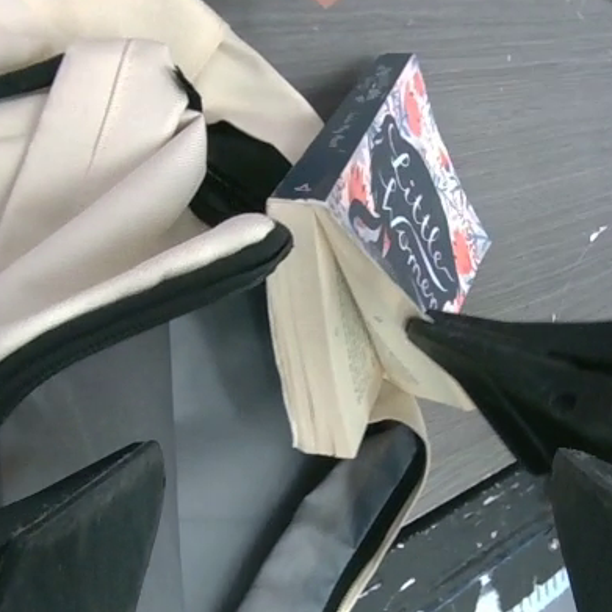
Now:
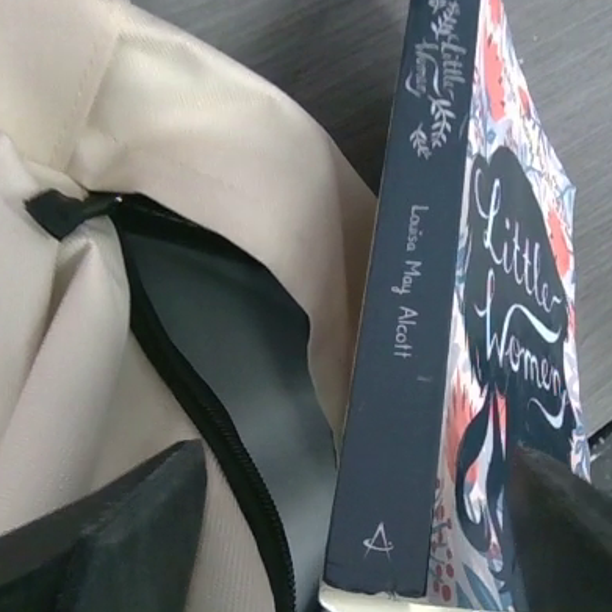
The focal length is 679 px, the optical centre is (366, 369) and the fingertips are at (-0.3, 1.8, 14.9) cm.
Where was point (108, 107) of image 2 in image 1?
[209, 74]
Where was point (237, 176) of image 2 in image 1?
[276, 126]
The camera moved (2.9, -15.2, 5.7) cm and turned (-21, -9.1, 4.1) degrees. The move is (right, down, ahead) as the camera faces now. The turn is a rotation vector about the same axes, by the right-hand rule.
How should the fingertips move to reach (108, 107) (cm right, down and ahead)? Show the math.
Match in image 1: (209, 74)
Lens distortion: small
Corrected for the turn = (209, 74) rotated by (21, 9.1, -4.1) degrees = (258, -268)
Shift in y = -268 − 107 = -375 px
Pixels from centre = -268 − 369 = -637 px
Depth = (focal length × move down − pixels from centre × move ahead) ÷ shift = (679 × (-15.2) − (-637) × 5.7) ÷ (-375) = (-10320.8 − (-3630.9)) ÷ (-375) = -6689.9 ÷ (-375) = 17.8 cm
Right of the camera = (x − centre x) × depth ÷ focal length = (108 − 366) × 17.8 ÷ 679 = -6.8 cm
Down from the camera = (y − centre y) × depth ÷ focal length = (107 − 369) × 17.8 ÷ 679 = -6.9 cm
From the fingertips = (right, down, depth) − fingertips = (-6.8, -6.9, 17.8) − (-0.3, 1.8, 14.9) = (-6.5, -8.7, 2.9) cm
Between the fingers? no
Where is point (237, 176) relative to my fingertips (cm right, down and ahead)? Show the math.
Match in image 1: (276, 126)
Lens distortion: small
Corrected for the turn = (276, 126) rotated by (21, 9.1, -4.1) degrees = (346, -204)
Shift in y = -204 − 176 = -380 px
Pixels from centre = -204 − 369 = -573 px
Depth = (focal length × move down − pixels from centre × move ahead) ÷ shift = (679 × (-15.2) − (-573) × 5.7) ÷ (-380) = (-10320.8 − (-3266.1)) ÷ (-380) = -7054.7 ÷ (-380) = 18.6 cm
Right of the camera = (x − centre x) × depth ÷ focal length = (237 − 366) × 18.6 ÷ 679 = -3.5 cm
Down from the camera = (y − centre y) × depth ÷ focal length = (176 − 369) × 18.6 ÷ 679 = -5.3 cm
From the fingertips = (right, down, depth) − fingertips = (-3.5, -5.3, 18.6) − (-0.3, 1.8, 14.9) = (-3.2, -7.1, 3.7) cm
Between the fingers? no
